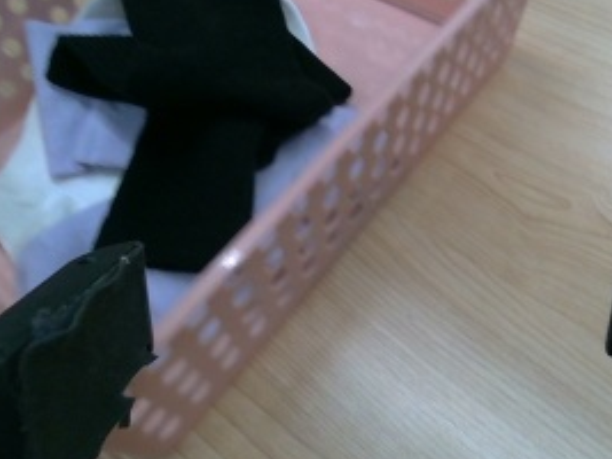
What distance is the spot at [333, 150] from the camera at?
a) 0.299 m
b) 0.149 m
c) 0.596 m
b
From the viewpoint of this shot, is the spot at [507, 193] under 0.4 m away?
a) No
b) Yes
b
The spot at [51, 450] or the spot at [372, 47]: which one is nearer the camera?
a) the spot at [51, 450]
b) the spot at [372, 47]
a
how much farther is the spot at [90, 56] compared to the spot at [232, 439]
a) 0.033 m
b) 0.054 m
b
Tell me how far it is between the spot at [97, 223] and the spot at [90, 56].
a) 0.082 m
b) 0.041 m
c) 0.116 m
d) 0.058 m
a
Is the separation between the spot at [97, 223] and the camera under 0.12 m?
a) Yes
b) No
b
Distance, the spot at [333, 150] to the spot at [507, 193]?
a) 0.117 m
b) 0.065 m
a
